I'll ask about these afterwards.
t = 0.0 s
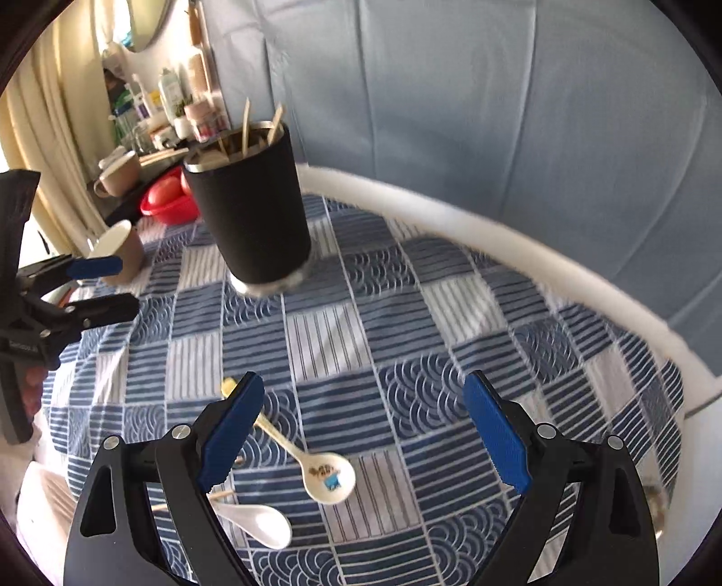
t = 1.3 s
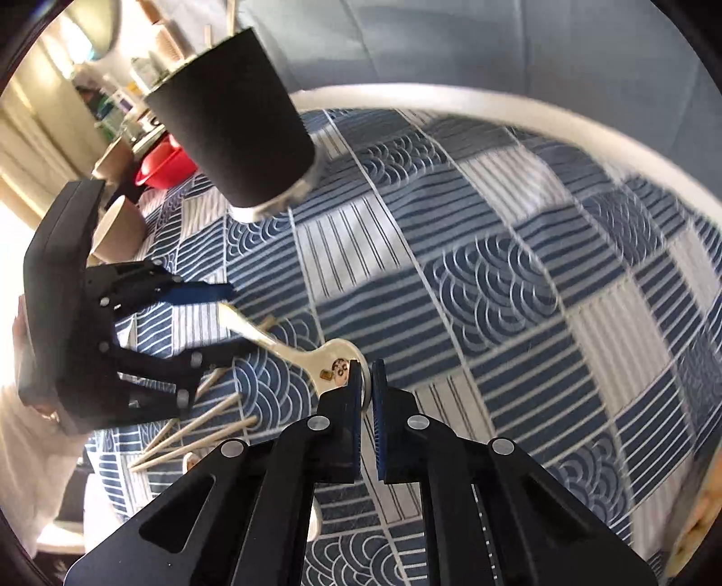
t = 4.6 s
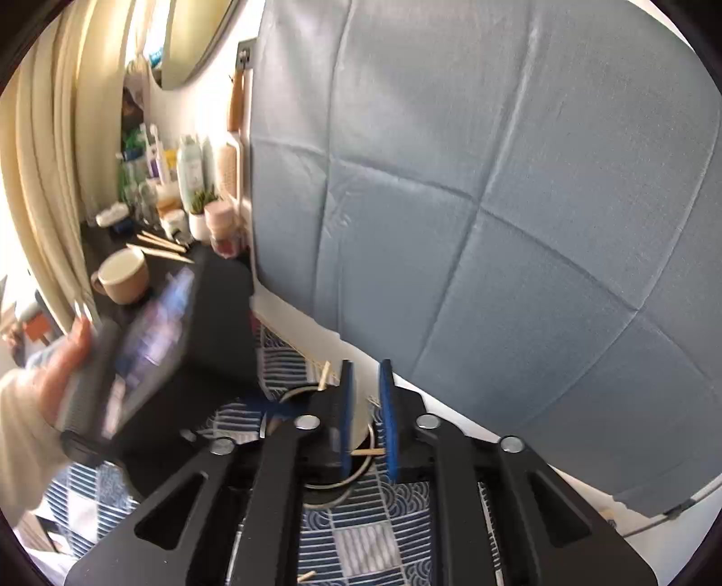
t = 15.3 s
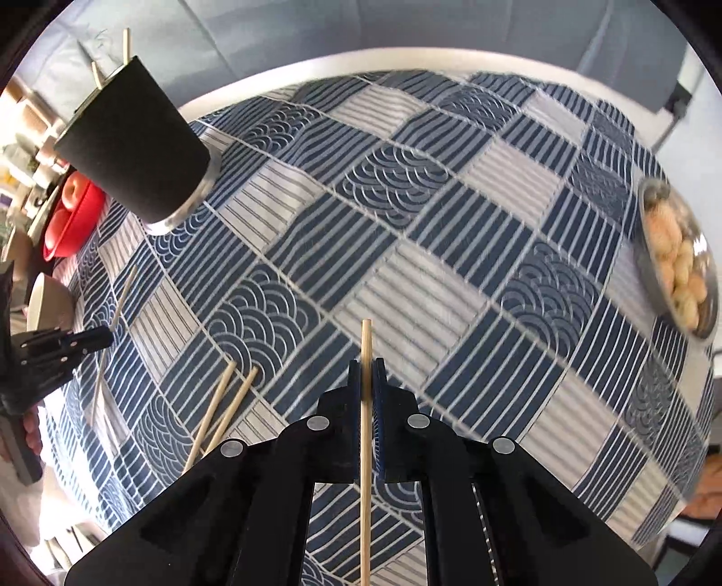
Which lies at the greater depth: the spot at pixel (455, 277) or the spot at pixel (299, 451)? the spot at pixel (455, 277)
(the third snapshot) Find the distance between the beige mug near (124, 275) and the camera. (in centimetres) around 34.2 cm
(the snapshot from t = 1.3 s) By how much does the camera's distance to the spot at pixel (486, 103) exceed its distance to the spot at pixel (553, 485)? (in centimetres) around 18.9 cm
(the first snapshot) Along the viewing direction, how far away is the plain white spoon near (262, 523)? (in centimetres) around 15.2 cm
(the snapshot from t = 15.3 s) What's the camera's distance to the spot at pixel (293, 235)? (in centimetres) around 20.2 cm
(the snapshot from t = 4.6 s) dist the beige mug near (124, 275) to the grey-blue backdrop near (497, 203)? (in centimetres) around 54.0 cm
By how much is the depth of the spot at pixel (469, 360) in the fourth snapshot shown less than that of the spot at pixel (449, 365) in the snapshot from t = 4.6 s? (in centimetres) 20.9 cm
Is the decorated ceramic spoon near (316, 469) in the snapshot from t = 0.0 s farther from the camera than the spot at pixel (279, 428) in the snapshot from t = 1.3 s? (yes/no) yes
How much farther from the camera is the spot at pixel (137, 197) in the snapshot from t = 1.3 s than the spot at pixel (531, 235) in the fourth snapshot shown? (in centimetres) 21.4 cm
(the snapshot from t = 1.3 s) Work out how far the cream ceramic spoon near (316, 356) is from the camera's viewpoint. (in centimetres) around 14.6 cm
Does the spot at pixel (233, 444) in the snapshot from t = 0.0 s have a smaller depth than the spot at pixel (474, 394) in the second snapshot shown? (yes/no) yes
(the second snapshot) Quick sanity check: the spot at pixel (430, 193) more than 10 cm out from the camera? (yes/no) yes
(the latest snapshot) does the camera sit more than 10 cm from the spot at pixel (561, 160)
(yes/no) yes
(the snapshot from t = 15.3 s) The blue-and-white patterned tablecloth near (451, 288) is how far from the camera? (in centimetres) around 17.6 cm
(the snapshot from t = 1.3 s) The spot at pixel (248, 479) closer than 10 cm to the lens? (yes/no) yes
